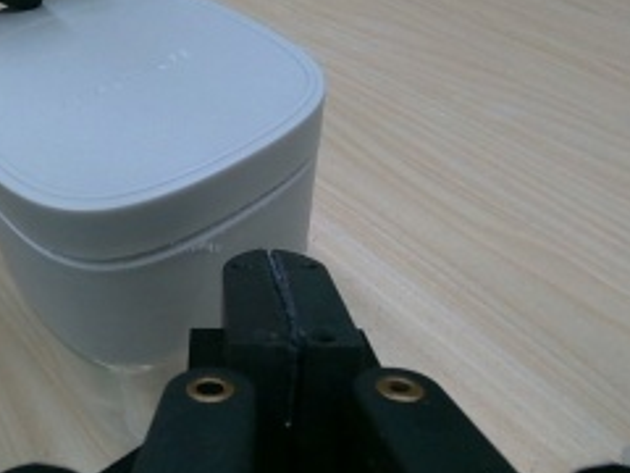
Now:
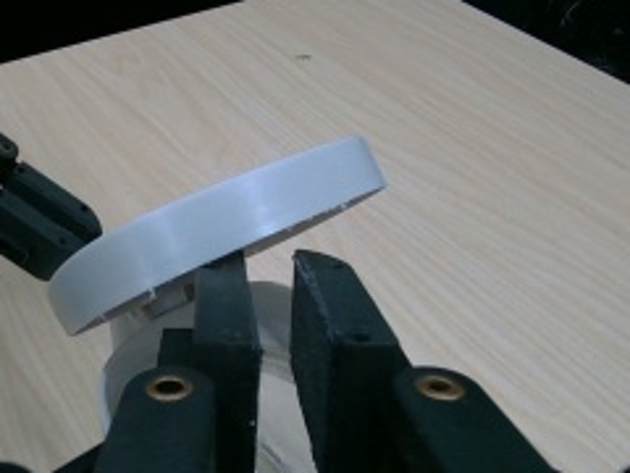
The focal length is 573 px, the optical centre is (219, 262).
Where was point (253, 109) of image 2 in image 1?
out of view
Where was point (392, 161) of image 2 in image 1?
[341, 25]
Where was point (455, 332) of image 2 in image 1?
[412, 165]
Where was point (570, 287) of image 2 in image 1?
[534, 117]
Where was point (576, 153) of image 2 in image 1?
[535, 2]
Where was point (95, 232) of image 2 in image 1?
out of view
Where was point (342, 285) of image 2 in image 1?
on the gripper
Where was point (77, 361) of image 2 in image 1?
hidden
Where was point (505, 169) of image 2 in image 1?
[461, 22]
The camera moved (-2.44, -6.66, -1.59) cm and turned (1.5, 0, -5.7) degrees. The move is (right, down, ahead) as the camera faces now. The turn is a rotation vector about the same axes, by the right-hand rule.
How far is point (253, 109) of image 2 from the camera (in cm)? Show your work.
In image 1: out of view, so can't triangulate
Depth by eye ≈ 41.8 cm
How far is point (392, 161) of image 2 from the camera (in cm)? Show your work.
In image 1: (341, 25)
Lens distortion: small
Corrected for the turn = (341, 25) rotated by (-1.5, 0, 5.7) degrees = (362, 55)
Parallax in y = 55 − 161 = -106 px
Pixels from centre = 55 − 262 = -207 px
Depth = (focal length × move down − pixels from centre × move ahead) ÷ parallax = (573 × (-6.66) − (-207) × (-1.59)) ÷ (-106) = (-3816.18 − 329.13) ÷ (-106) = -4145.31 ÷ (-106) = 39.1 cm
